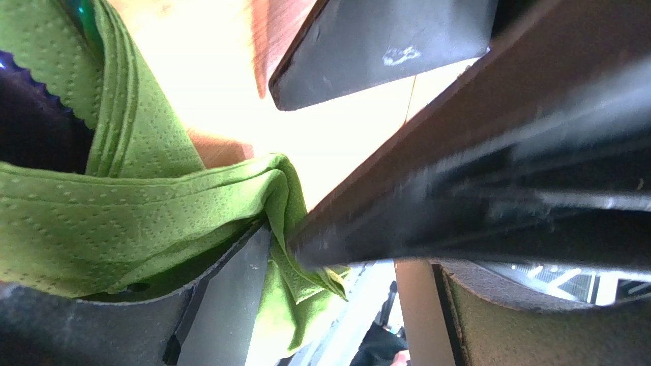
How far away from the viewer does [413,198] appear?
58mm

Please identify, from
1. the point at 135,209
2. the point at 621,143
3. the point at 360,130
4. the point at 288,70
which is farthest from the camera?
the point at 360,130

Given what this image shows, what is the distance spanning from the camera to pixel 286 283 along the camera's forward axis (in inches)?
5.80

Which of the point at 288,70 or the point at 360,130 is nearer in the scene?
the point at 288,70

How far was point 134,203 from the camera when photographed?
7.6 centimetres

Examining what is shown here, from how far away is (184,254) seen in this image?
0.098 metres

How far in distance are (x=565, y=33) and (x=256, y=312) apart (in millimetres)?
126

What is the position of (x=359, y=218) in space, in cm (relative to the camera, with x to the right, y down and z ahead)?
(0.6, 0.6, 6.2)

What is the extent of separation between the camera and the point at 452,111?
1.87 inches

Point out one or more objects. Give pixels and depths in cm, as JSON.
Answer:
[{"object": "napkin", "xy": [137, 217], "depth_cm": 7.8}]

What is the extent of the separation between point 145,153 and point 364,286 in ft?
1.375

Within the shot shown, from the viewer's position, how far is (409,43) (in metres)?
0.103

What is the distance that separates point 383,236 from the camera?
2.65 inches

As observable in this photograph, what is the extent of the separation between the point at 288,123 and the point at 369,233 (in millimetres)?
86

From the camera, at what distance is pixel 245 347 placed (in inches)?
4.48

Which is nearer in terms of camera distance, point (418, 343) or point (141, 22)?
point (141, 22)

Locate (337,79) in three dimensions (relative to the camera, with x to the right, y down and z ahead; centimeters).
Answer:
(0.2, -3.5, 10.9)

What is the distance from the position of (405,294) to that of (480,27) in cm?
9.4
